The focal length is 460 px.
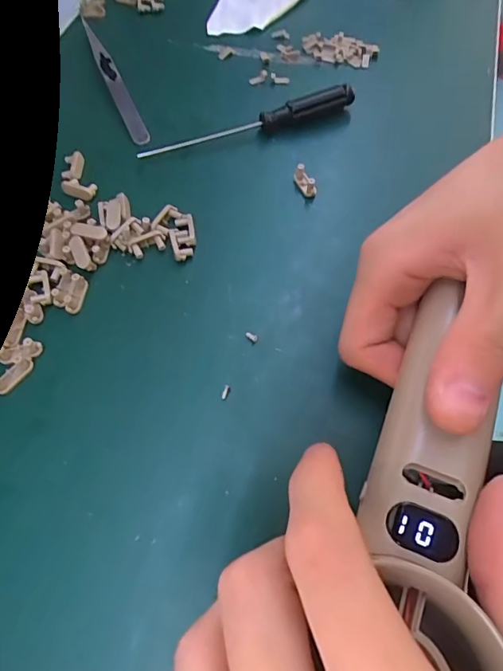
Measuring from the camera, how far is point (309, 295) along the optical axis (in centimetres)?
22.2

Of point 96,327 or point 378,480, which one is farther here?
point 96,327

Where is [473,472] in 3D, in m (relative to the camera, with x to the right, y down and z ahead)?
(0.068, 0.042, 0.139)

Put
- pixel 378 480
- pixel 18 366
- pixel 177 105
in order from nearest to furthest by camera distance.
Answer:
pixel 378 480
pixel 18 366
pixel 177 105

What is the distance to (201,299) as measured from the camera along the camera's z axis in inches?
8.72

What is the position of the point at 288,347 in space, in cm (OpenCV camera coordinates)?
(1.7, 0.6, 21.0)

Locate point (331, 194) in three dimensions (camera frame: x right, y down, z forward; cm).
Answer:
(4.4, -7.8, 25.2)

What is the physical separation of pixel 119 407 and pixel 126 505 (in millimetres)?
41

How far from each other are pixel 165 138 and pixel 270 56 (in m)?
0.100

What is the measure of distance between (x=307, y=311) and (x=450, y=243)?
7.6 centimetres

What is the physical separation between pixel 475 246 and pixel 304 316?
0.272 feet

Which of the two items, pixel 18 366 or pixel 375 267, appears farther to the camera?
pixel 18 366

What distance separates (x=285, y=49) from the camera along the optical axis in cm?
30.9

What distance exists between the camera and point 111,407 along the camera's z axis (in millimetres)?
197

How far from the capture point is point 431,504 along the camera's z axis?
0.136m

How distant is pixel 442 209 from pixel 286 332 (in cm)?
8.4

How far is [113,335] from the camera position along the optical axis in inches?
8.42

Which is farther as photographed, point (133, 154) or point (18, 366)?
point (133, 154)

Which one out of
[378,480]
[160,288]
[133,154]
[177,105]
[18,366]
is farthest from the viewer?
[177,105]

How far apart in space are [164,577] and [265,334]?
0.107 metres

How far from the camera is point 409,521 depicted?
13.7 cm

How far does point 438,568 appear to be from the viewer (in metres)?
0.128

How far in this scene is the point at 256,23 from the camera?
0.321 metres
